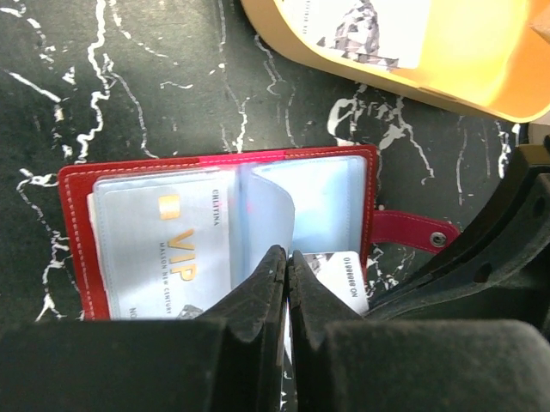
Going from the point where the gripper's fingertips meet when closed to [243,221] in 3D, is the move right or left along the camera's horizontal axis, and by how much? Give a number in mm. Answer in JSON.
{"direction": "left", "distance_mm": 20}

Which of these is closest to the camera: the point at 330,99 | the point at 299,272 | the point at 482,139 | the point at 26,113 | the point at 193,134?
the point at 299,272

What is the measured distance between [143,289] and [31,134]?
0.081 m

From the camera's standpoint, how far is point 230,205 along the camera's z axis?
18.4 centimetres

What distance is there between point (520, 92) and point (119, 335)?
25.4cm

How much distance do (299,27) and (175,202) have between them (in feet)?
0.302

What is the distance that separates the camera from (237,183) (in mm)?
183

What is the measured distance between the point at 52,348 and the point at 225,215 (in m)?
0.153

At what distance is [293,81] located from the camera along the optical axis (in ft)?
0.600

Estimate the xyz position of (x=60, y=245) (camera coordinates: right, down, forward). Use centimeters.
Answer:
(-9.4, 1.8, 16.6)

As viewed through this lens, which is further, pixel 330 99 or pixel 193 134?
pixel 330 99

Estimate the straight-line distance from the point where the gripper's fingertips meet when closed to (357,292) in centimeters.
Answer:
5.1

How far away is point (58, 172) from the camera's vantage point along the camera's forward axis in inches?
6.16

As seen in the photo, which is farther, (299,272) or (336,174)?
(336,174)

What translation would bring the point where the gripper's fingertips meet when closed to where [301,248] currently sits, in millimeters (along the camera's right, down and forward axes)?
(10, 4, 55)

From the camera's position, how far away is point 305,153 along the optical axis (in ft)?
0.639

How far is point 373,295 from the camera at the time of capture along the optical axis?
25.2 cm

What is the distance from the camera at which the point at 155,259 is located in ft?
0.576

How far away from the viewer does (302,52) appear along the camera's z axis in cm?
14.7

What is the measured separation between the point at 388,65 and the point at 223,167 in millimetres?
89

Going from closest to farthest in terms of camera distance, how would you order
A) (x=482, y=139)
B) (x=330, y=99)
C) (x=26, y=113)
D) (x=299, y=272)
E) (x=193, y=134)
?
(x=299, y=272)
(x=26, y=113)
(x=193, y=134)
(x=330, y=99)
(x=482, y=139)

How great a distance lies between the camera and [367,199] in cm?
21.3

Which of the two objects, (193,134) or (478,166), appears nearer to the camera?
(193,134)

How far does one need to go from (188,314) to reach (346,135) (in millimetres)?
127

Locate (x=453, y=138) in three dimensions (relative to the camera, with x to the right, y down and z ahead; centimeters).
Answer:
(11.6, -4.4, 23.6)

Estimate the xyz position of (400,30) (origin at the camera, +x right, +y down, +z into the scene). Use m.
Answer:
(0.055, -0.077, 0.160)

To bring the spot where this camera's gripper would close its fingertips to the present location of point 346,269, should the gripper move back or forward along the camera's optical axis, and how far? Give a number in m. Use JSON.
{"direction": "forward", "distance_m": 0.028}
